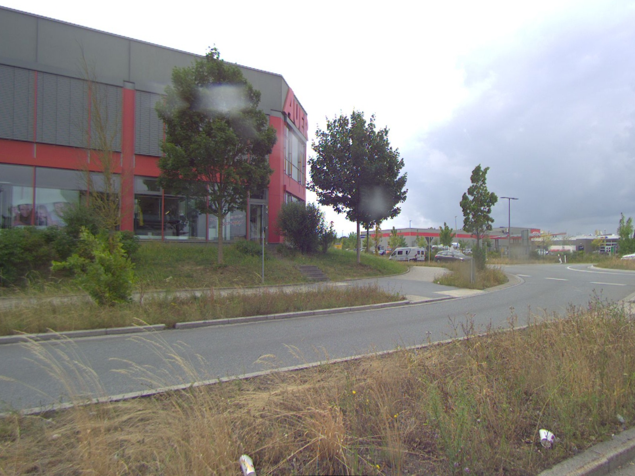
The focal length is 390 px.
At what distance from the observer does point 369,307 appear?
1033 centimetres

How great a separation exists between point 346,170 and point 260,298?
9.87 m

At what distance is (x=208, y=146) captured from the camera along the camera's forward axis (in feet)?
50.8

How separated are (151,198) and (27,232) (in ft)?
69.4

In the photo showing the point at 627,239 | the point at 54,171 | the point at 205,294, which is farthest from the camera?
the point at 627,239

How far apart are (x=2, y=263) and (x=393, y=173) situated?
16.7 m

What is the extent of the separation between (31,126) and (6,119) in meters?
0.99

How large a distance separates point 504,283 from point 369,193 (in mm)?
7532

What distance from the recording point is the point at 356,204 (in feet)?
70.6

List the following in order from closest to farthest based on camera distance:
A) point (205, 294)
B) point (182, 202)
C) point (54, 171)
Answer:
point (205, 294), point (182, 202), point (54, 171)

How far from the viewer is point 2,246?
12.4 metres

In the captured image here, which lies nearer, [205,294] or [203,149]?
[205,294]

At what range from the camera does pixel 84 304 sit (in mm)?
9142

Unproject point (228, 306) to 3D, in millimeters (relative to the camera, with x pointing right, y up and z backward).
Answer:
(-2103, -1559, -9316)

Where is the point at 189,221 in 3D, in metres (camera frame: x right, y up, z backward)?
(-8.49, 1.05, -26.41)

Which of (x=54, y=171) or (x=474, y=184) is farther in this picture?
(x=54, y=171)

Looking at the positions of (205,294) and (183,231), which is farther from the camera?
(183,231)

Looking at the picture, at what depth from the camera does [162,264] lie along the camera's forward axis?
16307 millimetres

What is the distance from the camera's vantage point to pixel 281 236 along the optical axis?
1037 inches

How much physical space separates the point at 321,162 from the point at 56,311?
15276 mm

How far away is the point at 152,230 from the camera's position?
80.5 ft

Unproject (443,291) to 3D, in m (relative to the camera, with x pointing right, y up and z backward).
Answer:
(4.33, -1.76, -13.15)

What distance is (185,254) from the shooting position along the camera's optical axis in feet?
59.9
